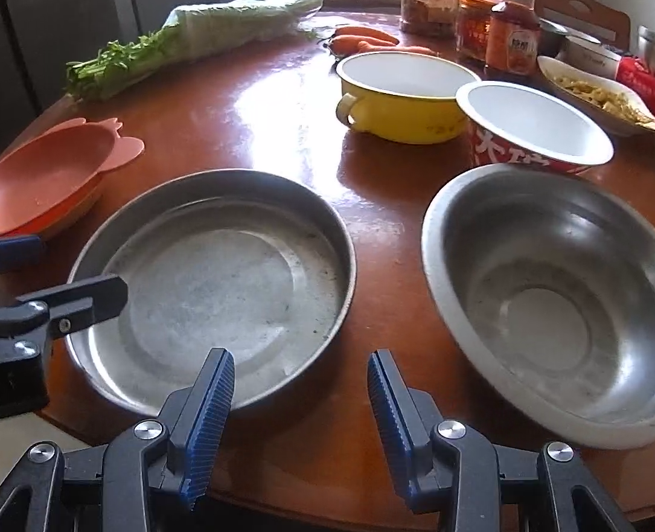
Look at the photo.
From the lens, the food tray at x=601, y=96 is about 31.7 cm away.
For the red-and-white paper bowl at x=532, y=130 versus the deep steel bowl at x=565, y=302, the deeper object is the red-and-white paper bowl.
Comparing the flat steel pan at x=221, y=278 with the orange bear-faced plate at x=40, y=184, the nearer to the camera is the flat steel pan.
The surface at x=527, y=205 sits 17.3 cm from the camera.
The depth of the surface at x=370, y=307 is 17.0 cm.
Between the surface at x=95, y=209 and the surface at x=485, y=203, the object deeper in the scene is the surface at x=95, y=209.
The depth of the surface at x=487, y=244 is 17.4 cm.
The distance from the camera to the surface at x=31, y=125 is 35.4 cm.
